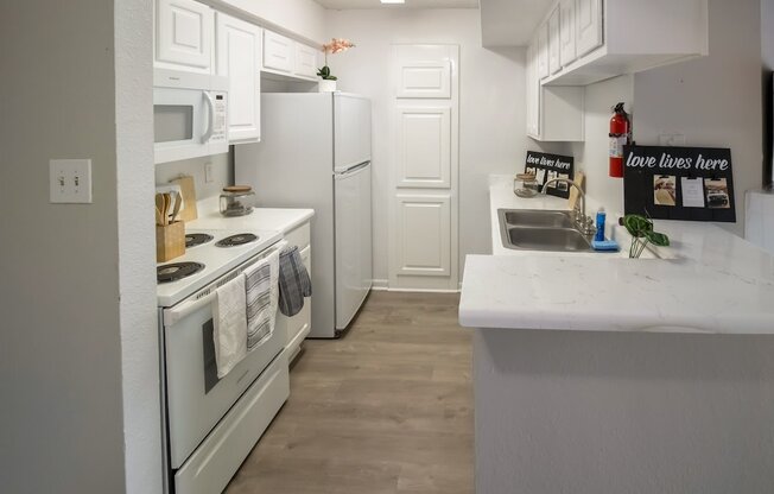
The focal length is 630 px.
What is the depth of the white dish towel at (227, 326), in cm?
227.3
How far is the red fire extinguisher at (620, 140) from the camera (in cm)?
275.2
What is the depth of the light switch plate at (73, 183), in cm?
172.8
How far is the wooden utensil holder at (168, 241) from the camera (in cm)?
238.1
